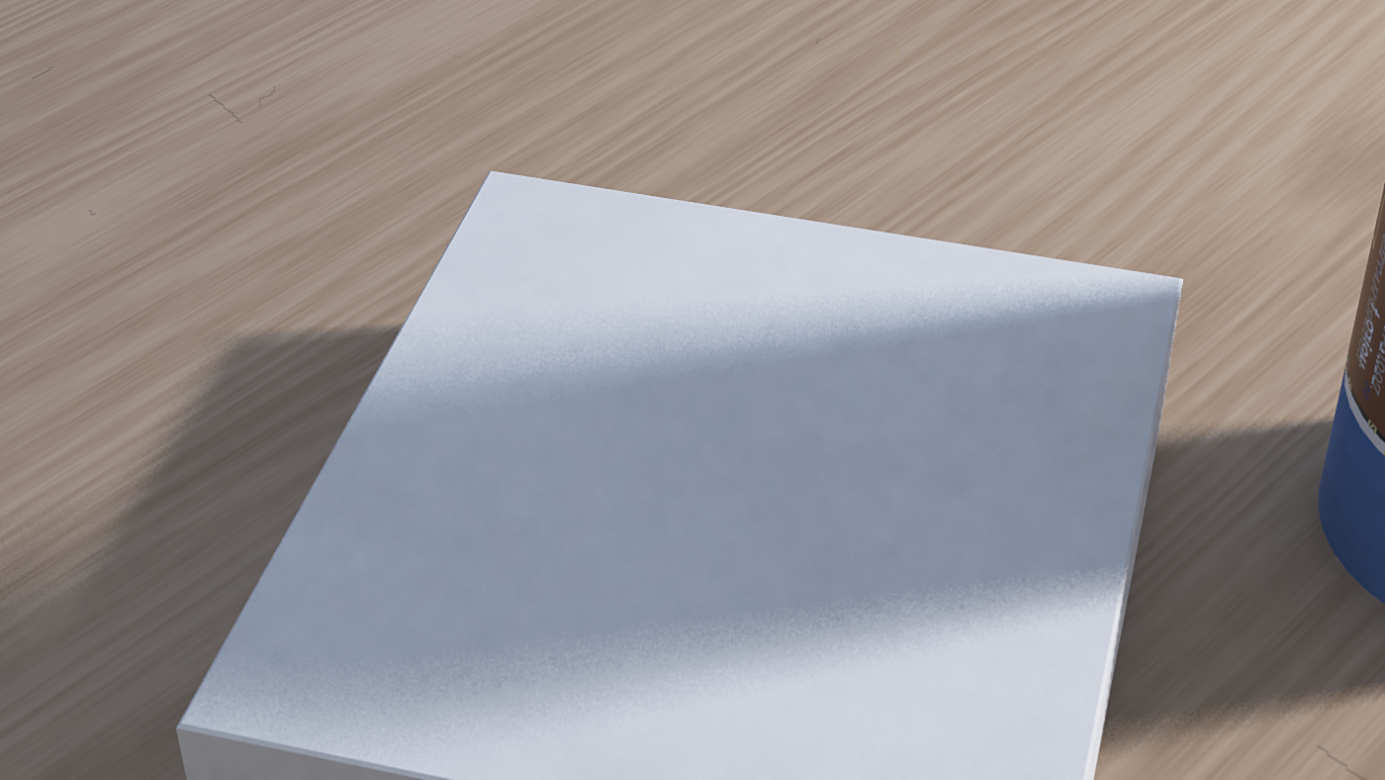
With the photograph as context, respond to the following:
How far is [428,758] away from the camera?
490mm

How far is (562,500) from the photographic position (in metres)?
0.546

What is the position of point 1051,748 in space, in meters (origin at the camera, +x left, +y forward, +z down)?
(-0.071, 0.491, 0.071)

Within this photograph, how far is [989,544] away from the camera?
1.755 ft

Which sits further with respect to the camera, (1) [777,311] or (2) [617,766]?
(1) [777,311]

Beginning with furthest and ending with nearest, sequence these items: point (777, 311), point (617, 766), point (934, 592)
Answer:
point (777, 311), point (934, 592), point (617, 766)

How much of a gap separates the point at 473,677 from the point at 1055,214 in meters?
0.272

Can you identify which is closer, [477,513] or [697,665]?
[697,665]

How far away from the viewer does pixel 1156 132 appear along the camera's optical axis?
739 millimetres

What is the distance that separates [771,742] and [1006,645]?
5.6 cm

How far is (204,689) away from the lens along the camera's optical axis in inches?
19.84

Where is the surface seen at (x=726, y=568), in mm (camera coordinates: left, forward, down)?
(-7, 530, 38)

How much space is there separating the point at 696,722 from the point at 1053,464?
0.360 feet

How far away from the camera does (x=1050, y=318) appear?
593 mm

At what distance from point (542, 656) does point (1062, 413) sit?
0.451ft

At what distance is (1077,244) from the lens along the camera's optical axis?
2.287ft

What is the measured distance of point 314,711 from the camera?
499 millimetres

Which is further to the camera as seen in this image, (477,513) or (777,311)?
(777,311)

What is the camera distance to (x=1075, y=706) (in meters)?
0.500

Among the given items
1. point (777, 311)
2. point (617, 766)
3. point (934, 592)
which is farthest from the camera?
point (777, 311)

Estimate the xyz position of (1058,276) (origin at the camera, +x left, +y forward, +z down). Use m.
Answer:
(-0.089, 0.606, -0.028)

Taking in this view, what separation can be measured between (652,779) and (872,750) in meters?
0.044

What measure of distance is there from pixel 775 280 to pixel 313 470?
0.127 m
